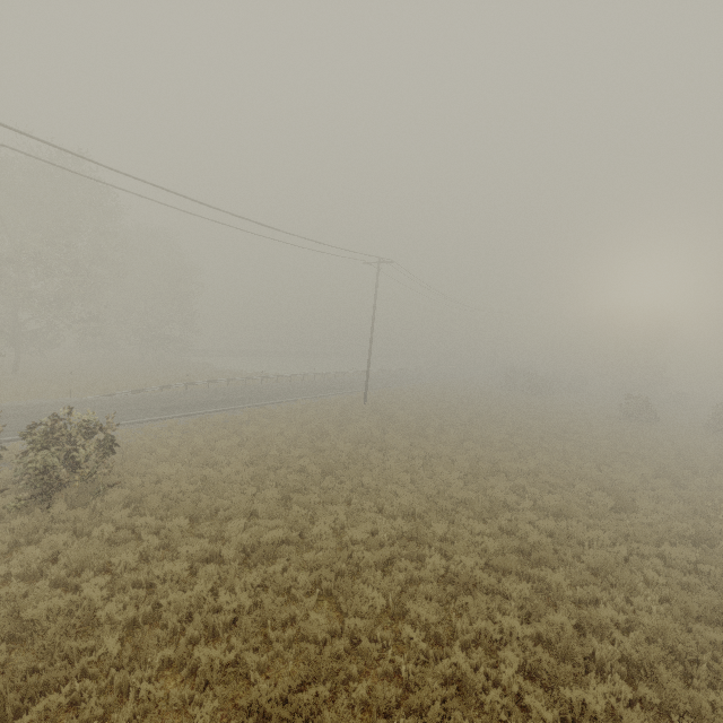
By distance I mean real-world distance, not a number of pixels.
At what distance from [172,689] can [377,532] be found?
6.42 m

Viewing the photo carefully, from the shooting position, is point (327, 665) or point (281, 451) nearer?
point (327, 665)

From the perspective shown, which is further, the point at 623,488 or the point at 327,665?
the point at 623,488

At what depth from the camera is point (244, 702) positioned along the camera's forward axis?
5.41 meters

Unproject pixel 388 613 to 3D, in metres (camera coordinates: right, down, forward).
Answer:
(0.59, 5.58, 7.98)

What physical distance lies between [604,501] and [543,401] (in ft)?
91.0

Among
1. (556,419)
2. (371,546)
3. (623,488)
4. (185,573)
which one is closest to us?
(185,573)

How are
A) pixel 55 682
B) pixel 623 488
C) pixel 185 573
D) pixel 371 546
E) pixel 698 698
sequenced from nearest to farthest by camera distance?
pixel 55 682, pixel 698 698, pixel 185 573, pixel 371 546, pixel 623 488

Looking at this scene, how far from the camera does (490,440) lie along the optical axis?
2188cm

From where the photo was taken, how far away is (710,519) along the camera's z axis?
12961mm

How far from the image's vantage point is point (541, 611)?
26.2 ft

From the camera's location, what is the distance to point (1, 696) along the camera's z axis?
5.16m

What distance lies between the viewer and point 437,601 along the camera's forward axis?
8336 mm

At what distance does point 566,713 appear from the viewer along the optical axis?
5859 millimetres

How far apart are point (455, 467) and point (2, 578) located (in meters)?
14.7

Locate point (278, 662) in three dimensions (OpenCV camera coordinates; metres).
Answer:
(-1.48, 5.38, 6.46)

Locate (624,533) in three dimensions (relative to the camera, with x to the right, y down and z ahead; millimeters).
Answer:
(8719, 5719, 12000)

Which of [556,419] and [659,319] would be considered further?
[659,319]

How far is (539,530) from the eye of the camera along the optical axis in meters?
11.0

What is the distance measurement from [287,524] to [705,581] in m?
11.7

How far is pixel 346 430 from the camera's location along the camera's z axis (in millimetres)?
22047

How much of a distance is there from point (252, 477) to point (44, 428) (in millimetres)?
6652
